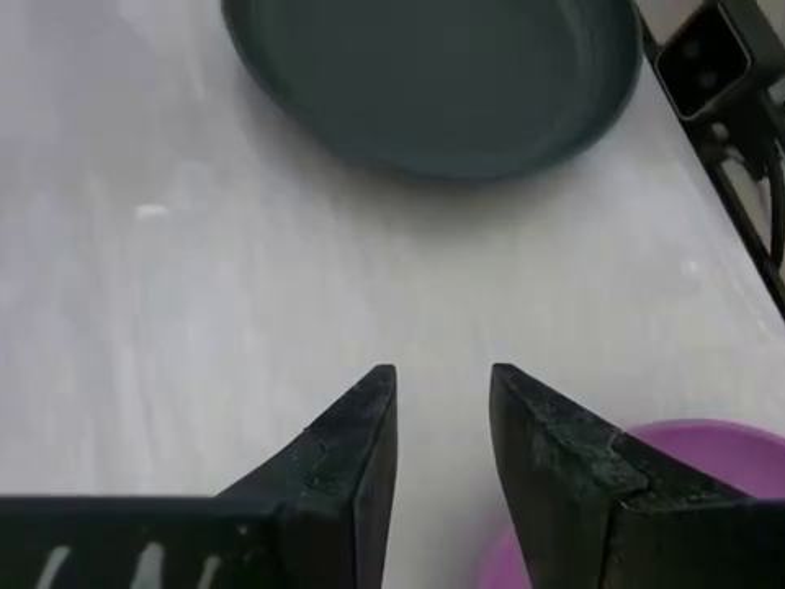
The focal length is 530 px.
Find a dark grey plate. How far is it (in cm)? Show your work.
Location: (447, 89)
Endpoints: (265, 89), (632, 89)
Apparent span = 632 - 265 = 367 px
Real span: about 17.8 cm
Depth = focal length * real span / apparent span = 530 * 17.8 / 367 = 25.7 cm
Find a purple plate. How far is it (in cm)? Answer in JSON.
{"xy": [738, 452], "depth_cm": 21.8}
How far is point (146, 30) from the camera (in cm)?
25.0
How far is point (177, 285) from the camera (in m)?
0.216
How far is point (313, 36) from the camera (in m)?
0.252
